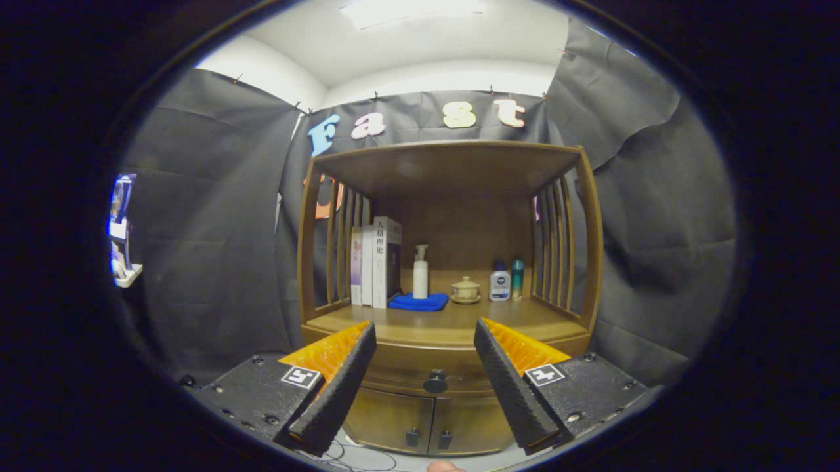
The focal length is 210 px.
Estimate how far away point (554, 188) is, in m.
0.437
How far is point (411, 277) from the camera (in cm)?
66.6
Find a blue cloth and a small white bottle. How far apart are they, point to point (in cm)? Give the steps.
Blue cloth: pixel (403, 302), depth ≈ 51.9 cm
Small white bottle: pixel (500, 277), depth ≈ 58.2 cm
Gap in the image plane ≈ 28.0 cm
Depth gap = 58.2 − 51.9 = 6.3 cm
Distance = √(gap in the image plane² + depth gap²) = √(28.0² + 6.3²) = 28.7 cm
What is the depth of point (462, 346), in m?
0.292
